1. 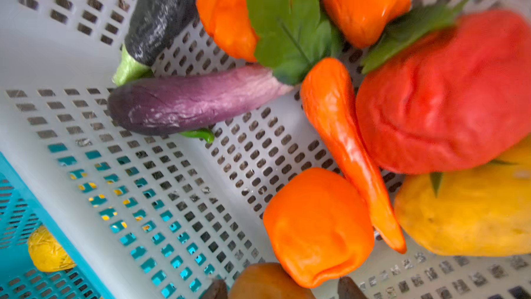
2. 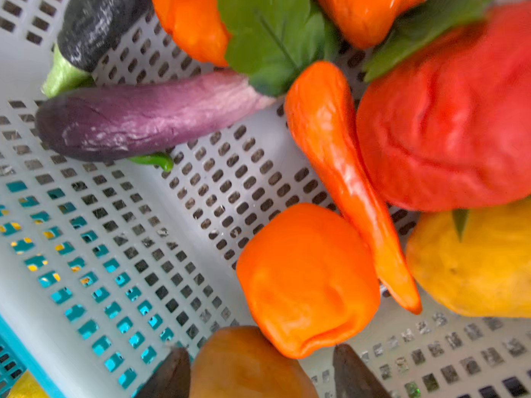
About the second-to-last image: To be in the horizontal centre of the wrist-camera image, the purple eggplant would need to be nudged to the right.
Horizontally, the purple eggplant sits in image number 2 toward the left.
